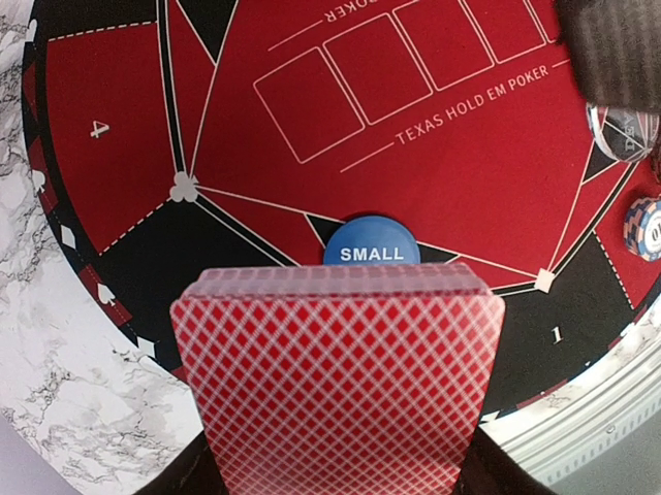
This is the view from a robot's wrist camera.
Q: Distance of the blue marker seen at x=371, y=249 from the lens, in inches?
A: 6.7
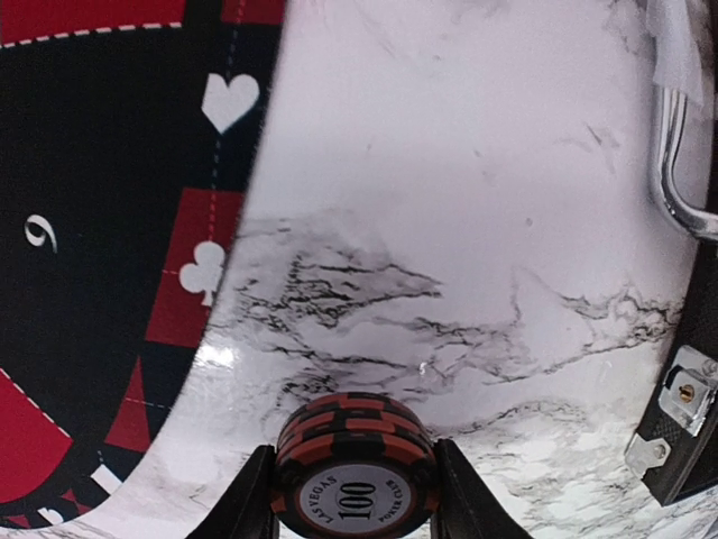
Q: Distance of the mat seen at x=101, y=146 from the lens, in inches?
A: 3.3
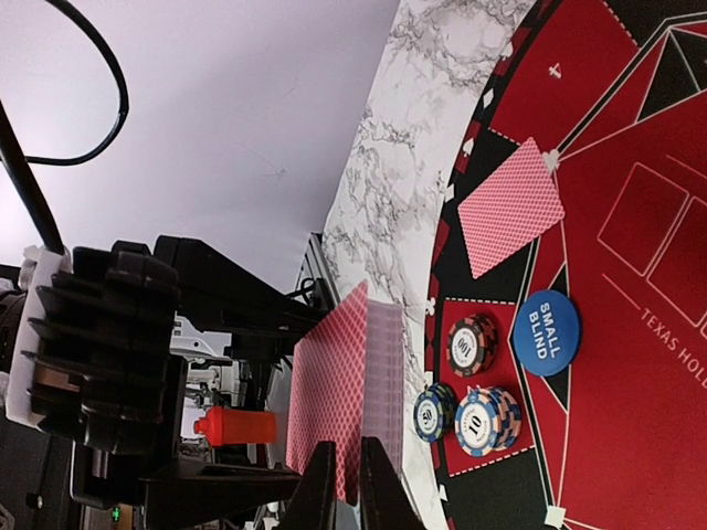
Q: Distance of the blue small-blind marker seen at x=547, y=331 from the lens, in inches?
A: 7.4
